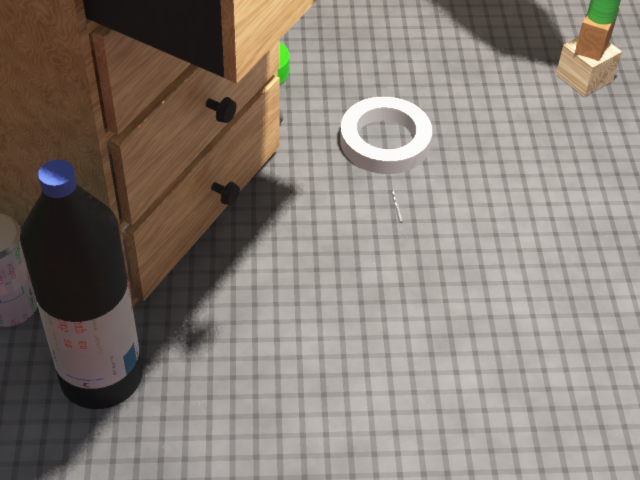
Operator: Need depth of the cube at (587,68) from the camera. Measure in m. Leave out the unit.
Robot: 1.45
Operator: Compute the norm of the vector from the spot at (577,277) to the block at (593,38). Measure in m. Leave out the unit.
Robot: 0.34
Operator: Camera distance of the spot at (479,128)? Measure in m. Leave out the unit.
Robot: 1.44
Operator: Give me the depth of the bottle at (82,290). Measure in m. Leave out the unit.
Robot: 1.00
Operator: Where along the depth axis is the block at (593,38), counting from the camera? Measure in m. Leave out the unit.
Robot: 1.43
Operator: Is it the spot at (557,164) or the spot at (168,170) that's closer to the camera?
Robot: spot at (168,170)
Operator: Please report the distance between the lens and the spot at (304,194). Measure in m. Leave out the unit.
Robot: 1.36
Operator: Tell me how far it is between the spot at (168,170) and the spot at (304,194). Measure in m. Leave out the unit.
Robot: 0.25
